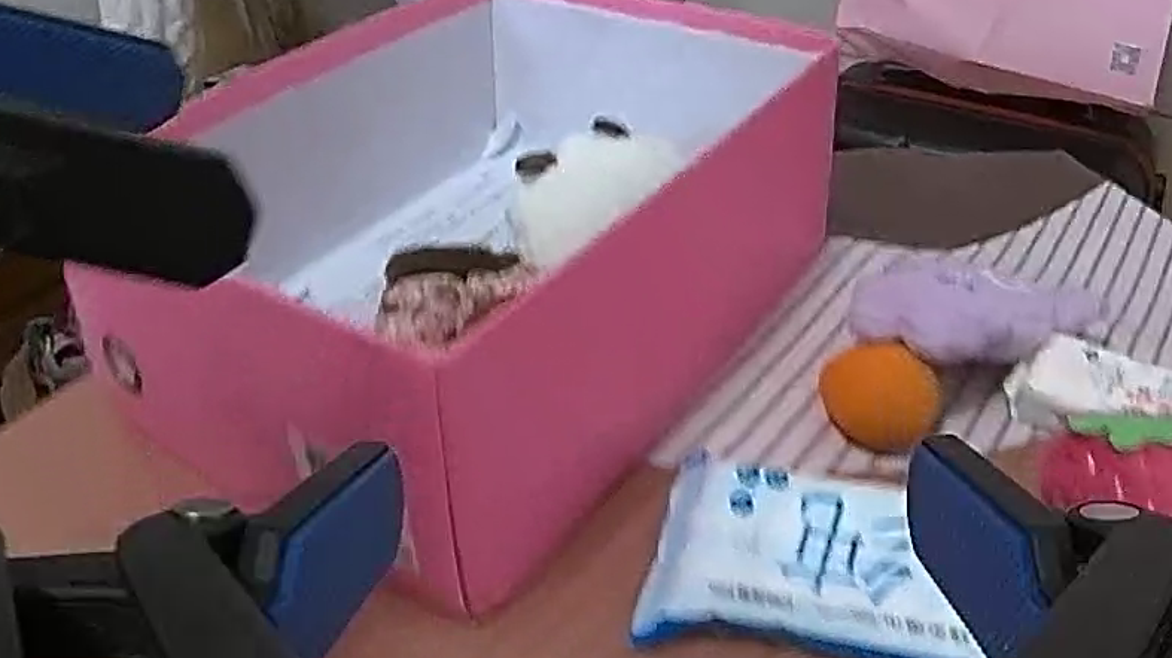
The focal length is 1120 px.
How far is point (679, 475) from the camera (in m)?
0.382
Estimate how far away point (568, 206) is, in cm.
46.9
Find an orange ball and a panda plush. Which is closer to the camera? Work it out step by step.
Orange ball: pixel (879, 392), depth ≈ 40.6 cm
Panda plush: pixel (586, 188), depth ≈ 47.4 cm
Compare the depths: 40.6 < 47.4
Closer: orange ball
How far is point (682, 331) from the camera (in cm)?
42.0
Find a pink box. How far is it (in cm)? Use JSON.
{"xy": [489, 337], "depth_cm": 30.2}
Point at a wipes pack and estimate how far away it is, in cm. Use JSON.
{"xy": [809, 553], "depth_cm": 34.6}
